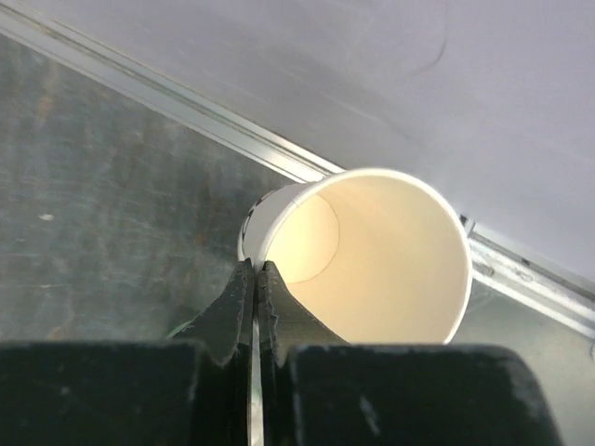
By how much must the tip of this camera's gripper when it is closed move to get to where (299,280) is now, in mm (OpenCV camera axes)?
(16, 18, 98)

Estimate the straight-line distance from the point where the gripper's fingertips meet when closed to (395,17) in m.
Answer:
0.13

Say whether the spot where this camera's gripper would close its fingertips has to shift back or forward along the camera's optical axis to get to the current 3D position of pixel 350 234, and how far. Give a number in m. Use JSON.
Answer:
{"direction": "forward", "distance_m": 0.083}

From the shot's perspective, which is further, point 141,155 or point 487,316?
point 487,316

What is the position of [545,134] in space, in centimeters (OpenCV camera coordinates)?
(13.2, -4.8, 22.8)

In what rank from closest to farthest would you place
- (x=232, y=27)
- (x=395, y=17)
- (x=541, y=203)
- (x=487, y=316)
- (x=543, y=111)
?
(x=395, y=17)
(x=543, y=111)
(x=232, y=27)
(x=541, y=203)
(x=487, y=316)

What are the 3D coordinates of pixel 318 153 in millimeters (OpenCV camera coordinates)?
(22, -78, 461)

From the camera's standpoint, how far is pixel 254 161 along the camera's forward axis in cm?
42.7

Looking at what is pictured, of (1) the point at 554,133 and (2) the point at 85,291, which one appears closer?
(1) the point at 554,133

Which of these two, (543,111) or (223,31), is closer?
(543,111)

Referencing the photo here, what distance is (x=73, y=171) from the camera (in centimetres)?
39.2

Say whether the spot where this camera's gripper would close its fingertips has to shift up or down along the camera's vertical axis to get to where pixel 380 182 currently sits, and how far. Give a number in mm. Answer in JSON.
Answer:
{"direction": "up", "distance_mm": 34}

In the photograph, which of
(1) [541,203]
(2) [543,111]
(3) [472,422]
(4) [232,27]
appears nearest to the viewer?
(3) [472,422]

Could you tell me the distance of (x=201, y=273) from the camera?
1.370 feet

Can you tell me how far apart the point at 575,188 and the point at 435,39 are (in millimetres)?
158

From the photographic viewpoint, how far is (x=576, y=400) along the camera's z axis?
0.50 metres

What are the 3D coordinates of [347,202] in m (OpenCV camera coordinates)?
(0.026, -0.011, 0.219)

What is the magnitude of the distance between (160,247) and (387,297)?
28.3cm

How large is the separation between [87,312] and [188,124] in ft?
0.73

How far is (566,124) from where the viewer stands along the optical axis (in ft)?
0.69

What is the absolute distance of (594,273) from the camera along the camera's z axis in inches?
17.98

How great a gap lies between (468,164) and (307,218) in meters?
0.15

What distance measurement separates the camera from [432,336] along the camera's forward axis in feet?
0.55

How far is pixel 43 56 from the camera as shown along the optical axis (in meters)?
0.39

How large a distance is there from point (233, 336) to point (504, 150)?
0.805 ft

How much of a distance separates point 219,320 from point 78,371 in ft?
0.19

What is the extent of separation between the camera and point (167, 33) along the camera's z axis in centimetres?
31.3
